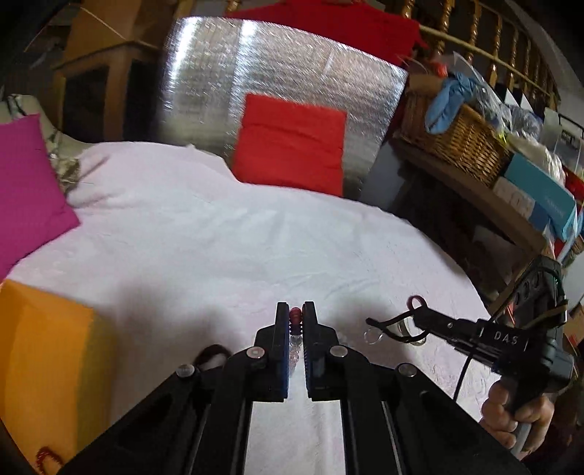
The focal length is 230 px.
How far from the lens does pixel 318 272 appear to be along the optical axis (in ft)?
1.18

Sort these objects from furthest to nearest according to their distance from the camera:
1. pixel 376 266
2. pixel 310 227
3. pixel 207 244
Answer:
pixel 310 227, pixel 376 266, pixel 207 244

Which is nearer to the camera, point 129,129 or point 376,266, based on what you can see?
point 376,266

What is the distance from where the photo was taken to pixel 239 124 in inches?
31.05

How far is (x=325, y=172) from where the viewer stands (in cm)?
74.9

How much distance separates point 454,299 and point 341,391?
50.3 cm

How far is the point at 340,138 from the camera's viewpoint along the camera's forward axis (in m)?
0.79

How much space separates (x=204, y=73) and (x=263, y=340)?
0.96m

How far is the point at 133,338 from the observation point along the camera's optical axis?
0.630 ft

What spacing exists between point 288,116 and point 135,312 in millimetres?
782

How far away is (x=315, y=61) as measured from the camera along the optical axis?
0.63m

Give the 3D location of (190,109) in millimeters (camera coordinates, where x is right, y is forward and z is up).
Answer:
(-409, 713, 574)

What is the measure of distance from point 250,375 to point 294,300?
0.23 meters

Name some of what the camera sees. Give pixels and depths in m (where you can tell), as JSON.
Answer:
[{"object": "small metal ring", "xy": [371, 336]}, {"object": "orange box", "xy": [47, 358]}, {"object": "white cloth", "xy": [219, 248], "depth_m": 0.348}, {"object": "wicker basket", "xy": [456, 135], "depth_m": 0.486}, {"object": "dark band", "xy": [212, 353]}, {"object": "red cushion", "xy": [292, 142], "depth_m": 0.716}]

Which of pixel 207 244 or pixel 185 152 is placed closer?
pixel 207 244

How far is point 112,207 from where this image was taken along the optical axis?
37.4 centimetres

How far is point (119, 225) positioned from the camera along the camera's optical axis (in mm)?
332

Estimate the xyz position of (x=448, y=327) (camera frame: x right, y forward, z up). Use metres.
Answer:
(0.137, 0.151, -0.067)
